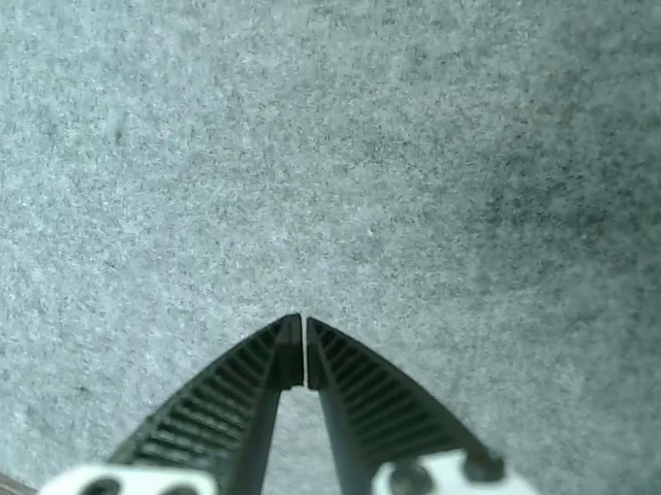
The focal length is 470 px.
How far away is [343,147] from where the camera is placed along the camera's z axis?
9.65 inches

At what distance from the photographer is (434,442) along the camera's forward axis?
0.271 feet

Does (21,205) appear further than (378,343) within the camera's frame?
Yes

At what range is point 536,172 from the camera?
0.726ft

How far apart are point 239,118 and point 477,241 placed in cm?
14.5

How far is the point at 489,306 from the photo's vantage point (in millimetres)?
228

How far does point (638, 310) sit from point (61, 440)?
333 mm

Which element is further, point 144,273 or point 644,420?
point 144,273

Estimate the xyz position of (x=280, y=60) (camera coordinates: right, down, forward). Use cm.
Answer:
(-2.6, -10.2, 25.3)

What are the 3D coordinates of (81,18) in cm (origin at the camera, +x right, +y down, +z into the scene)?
(-15.2, -14.1, 28.6)

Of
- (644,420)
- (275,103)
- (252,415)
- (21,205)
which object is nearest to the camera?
(252,415)

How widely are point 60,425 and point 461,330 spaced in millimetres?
254

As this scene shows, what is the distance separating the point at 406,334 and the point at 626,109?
145 mm

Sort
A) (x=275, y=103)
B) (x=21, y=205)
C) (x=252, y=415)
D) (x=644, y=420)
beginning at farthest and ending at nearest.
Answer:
(x=21, y=205) → (x=275, y=103) → (x=644, y=420) → (x=252, y=415)

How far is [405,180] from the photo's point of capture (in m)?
0.237

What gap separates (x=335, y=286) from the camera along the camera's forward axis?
0.248 m

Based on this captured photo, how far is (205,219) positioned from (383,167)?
0.106m

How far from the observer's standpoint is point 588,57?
0.702ft

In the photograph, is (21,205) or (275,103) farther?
(21,205)

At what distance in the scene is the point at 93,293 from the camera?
0.289 m

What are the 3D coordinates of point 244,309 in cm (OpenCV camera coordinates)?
(-4.8, 3.5, 26.2)

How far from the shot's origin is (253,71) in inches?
10.14

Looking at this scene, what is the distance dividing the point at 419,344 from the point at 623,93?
150mm
